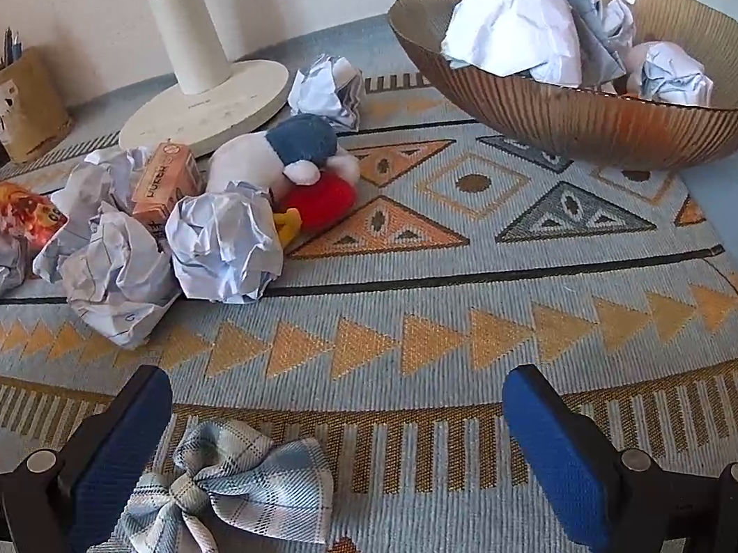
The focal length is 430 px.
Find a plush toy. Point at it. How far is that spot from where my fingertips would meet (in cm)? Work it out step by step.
Where the fingertips would meet: at (337, 368), depth ~ 12.9 cm
Plush toy: at (280, 157), depth ~ 21.3 cm
Ahead = object depth - fingertip depth = 21.3 - 12.9 = 8.4 cm
Right of the fingertips ~ -2.8 cm
Down from the fingertips ~ -8.4 cm
Total distance = sqrt(ahead**2 + right**2 + down**2) = sqrt(8.4**2 + (-2.8)**2 + (-8.4)**2) = 12.2 cm
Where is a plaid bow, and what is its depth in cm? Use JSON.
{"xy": [265, 489], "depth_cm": 12.0}
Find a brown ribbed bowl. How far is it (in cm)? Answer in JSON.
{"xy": [621, 131], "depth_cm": 13.9}
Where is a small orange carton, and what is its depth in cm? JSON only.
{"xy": [172, 175], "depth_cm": 21.0}
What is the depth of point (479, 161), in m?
0.229
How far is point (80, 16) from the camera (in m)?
0.370
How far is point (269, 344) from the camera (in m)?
0.174
